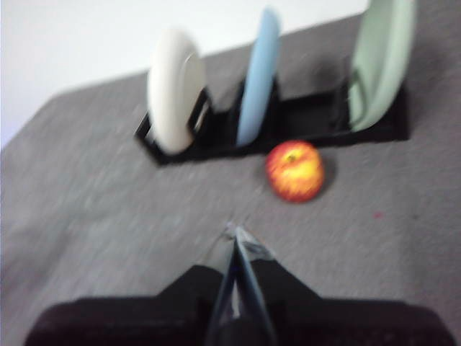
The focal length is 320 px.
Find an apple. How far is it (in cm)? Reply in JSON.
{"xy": [293, 162], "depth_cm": 38.9}
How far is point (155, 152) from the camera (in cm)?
56.7
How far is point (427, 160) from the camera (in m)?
0.401
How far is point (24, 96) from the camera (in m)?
1.083
